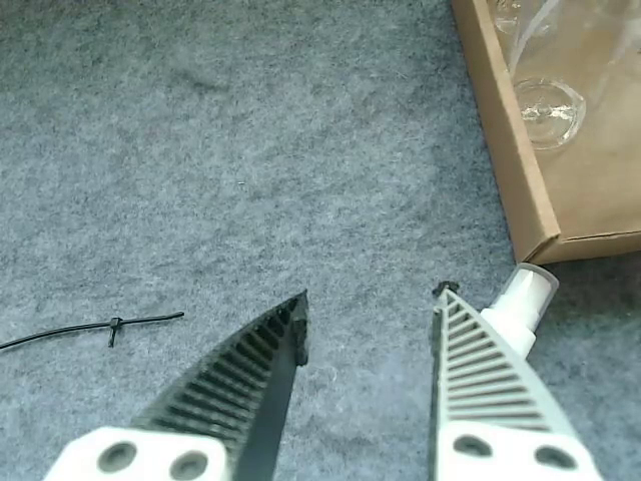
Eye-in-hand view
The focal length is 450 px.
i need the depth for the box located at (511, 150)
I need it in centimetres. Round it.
17 centimetres
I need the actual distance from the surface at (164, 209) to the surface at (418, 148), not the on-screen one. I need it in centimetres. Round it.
13 centimetres
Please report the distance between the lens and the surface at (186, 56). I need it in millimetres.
258 millimetres
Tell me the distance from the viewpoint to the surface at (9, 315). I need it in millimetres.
232 millimetres
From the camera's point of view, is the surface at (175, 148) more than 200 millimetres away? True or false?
true
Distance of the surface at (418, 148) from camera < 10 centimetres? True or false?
false
